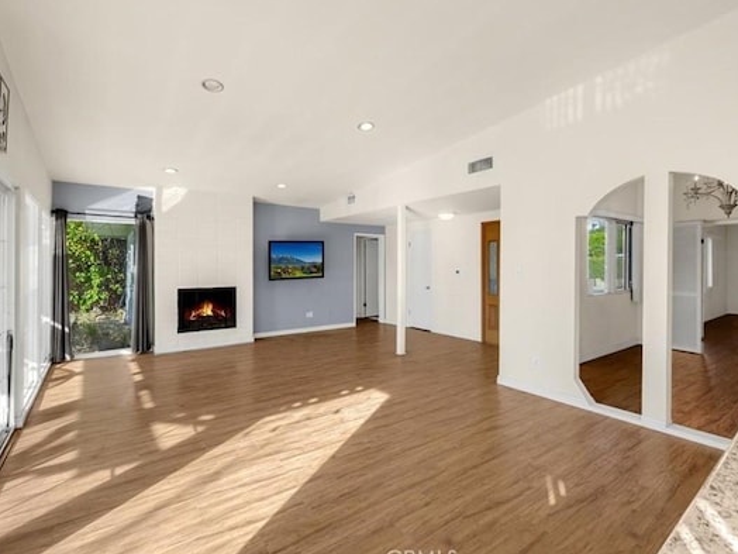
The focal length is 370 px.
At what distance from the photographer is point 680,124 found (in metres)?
3.06

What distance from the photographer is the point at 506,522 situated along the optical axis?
2.08 meters

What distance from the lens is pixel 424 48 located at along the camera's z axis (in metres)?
2.76

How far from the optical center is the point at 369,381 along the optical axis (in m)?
4.51

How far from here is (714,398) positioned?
3.86 m

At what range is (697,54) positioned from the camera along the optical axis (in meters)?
2.94

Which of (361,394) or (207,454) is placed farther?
(361,394)

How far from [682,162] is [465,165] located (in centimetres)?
211

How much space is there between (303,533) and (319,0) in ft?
9.93

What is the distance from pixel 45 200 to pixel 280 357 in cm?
380

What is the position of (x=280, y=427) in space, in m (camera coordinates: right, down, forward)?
(-0.78, 1.31, 3.20)

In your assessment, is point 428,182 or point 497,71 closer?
point 497,71

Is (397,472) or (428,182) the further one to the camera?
(428,182)

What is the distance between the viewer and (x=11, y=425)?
2.95 meters

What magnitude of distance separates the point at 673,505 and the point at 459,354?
11.9 feet

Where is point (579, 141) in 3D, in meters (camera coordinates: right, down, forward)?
(2.03, -1.32, 3.68)

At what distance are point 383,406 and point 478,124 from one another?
3.24 m

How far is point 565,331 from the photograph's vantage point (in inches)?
151

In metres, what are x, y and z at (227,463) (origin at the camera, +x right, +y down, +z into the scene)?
(-1.02, 1.33, 2.61)

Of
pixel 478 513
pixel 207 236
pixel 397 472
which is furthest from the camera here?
pixel 207 236

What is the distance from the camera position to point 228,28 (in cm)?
231

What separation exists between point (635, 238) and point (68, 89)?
745 cm

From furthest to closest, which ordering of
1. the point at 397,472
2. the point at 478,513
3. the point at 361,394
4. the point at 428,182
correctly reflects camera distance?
the point at 428,182
the point at 361,394
the point at 397,472
the point at 478,513
